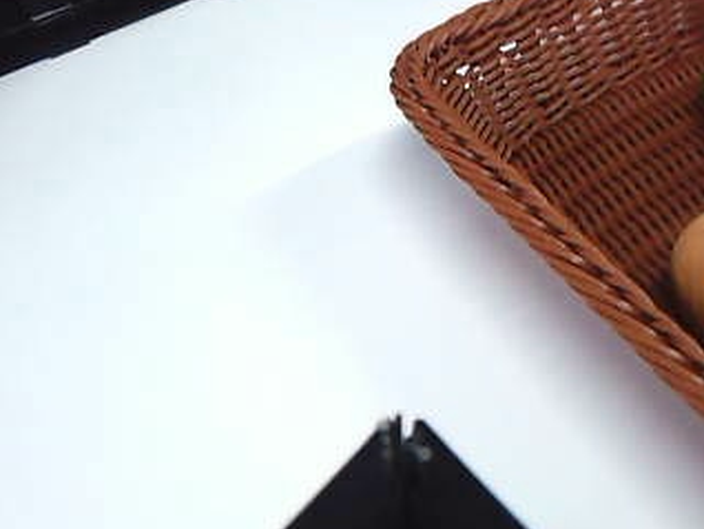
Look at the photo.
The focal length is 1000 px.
[request] Range to the spot at pixel [616, 80]?
[reply] approximately 425 millimeters
[request] In this picture, how far from the camera is the spot at pixel [432, 229]?
[reply] approximately 414 millimeters
[request] Say the depth of the spot at pixel [426, 38].
[reply] approximately 379 millimeters
[request] If I'm looking through this camera, how far away is the spot at pixel [461, 202]?
[reply] approximately 422 millimeters
[request] What is the distance between the camera and the spot at pixel [231, 353]?
[reply] approximately 391 millimeters
